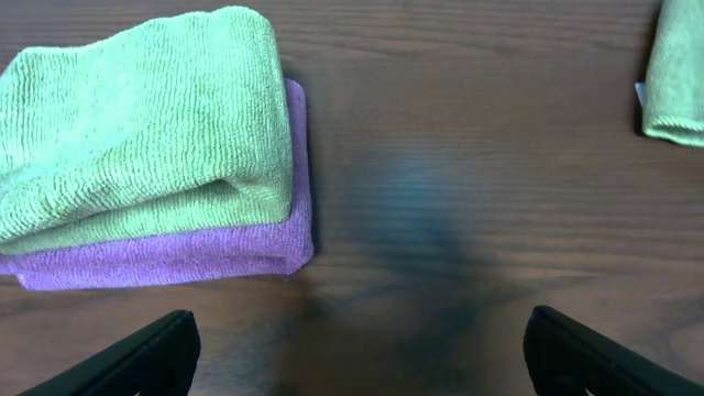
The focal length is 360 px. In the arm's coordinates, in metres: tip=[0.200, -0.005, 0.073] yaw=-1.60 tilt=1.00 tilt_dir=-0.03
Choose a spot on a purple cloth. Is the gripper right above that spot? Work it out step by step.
Purple cloth: at (213, 253)
Spot straight below the gripper: (350, 363)
Error right in the picture ≈ -0.065 m
Error up in the picture ≈ 0.044 m
Picture right, in the arm's axes = (cos(yaw), sin(yaw)) = (cos(-1.60), sin(-1.60)) = (-0.029, -1.000)
Picture up, in the arm's axes = (-sin(yaw), cos(yaw)) = (1.000, -0.029)
Move = error right · picture right + error up · picture up = -0.065 · (-0.029, -1.000) + 0.044 · (1.000, -0.029) = (0.046, 0.064) m
New position = tip + move = (0.200, -0.005) + (0.046, 0.064) = (0.246, 0.059) m
Length of the move = √(0.046² + 0.064²) = 0.079 m
Lined up (within 0.02 m)? 0.079 ≥ 0.02, so no
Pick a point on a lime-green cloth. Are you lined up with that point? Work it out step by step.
Lime-green cloth: at (145, 132)
Spot straight below the gripper: (350, 363)
Error right in the picture ≈ -0.077 m
Error up in the picture ≈ 0.069 m
Picture right, in the arm's axes = (cos(yaw), sin(yaw)) = (cos(-1.60), sin(-1.60)) = (-0.029, -1.000)
Picture up, in the arm's axes = (-sin(yaw), cos(yaw)) = (1.000, -0.029)
Move = error right · picture right + error up · picture up = -0.077 · (-0.029, -1.000) + 0.069 · (1.000, -0.029) = (0.071, 0.075) m
New position = tip + move = (0.200, -0.005) + (0.071, 0.075) = (0.271, 0.070) m
Length of the move = √(0.071² + 0.075²) = 0.103 m
Lined up (within 0.02 m)? 0.103 ≥ 0.02, so no
